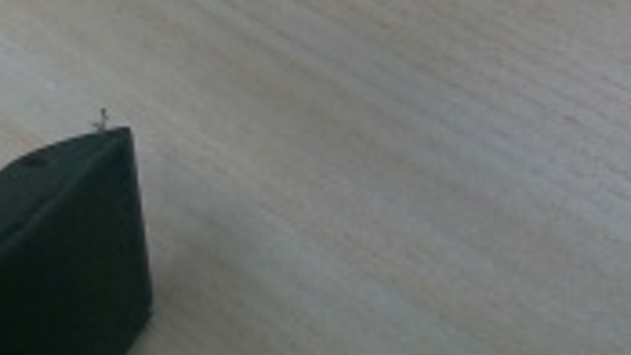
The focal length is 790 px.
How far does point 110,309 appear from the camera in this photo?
0.082 m

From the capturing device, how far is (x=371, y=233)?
0.333 feet

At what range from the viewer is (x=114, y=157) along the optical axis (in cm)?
8.1

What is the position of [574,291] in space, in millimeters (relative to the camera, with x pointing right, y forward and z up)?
(32, 95, -14)

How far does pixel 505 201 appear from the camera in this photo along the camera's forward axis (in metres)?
0.100

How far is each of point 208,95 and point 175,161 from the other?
0.010 metres

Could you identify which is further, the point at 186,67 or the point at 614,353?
the point at 186,67

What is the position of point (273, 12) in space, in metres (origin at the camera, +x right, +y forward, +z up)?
(-0.006, 0.116, 0.024)

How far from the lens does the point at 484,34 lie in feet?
0.361

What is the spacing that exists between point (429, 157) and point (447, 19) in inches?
0.86

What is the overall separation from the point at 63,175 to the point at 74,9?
0.175 ft

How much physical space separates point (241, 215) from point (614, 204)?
4.8 cm

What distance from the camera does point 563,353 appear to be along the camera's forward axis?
0.303 feet

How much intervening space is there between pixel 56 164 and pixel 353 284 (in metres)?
0.038

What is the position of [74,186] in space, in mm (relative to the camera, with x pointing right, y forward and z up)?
(-21, 75, -1)

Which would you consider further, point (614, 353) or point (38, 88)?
point (38, 88)

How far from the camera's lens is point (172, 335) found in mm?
101

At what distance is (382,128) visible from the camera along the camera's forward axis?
10.7 centimetres

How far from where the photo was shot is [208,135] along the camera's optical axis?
11.0 centimetres
